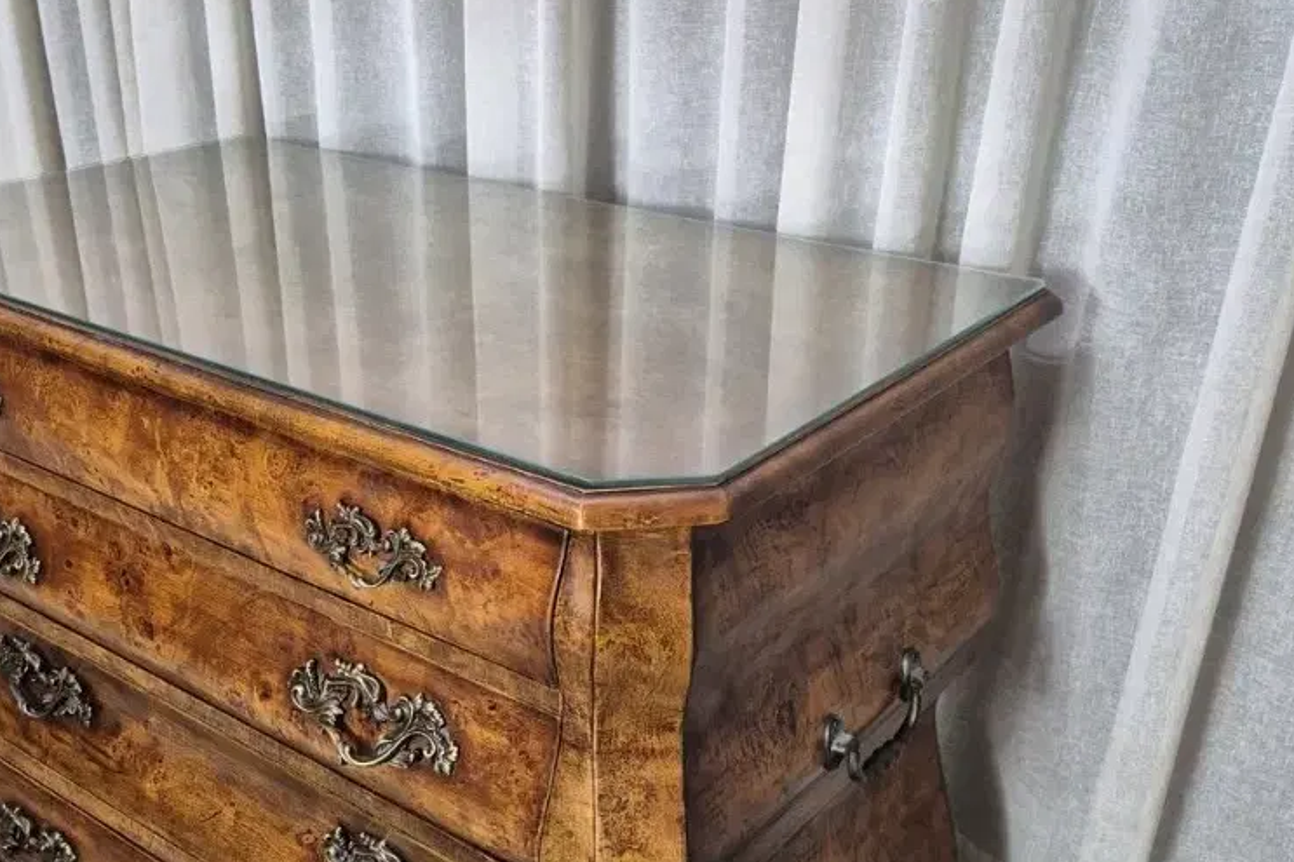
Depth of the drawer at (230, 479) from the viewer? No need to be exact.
1.6 meters
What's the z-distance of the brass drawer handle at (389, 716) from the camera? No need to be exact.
1.6 meters
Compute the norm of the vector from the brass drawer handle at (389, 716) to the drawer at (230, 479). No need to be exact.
0.2 meters
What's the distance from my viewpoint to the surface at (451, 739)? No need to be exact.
1.5 meters
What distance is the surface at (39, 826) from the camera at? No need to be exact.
2.0 meters
